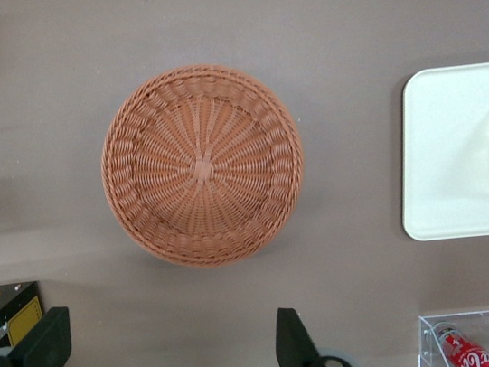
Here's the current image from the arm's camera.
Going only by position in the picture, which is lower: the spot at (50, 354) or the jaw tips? The spot at (50, 354)
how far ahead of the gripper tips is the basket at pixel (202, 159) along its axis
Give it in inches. 15.6in
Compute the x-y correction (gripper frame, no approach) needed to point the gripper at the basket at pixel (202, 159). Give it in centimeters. Right 1.5cm, up 5.2cm
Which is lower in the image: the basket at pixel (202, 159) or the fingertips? The fingertips
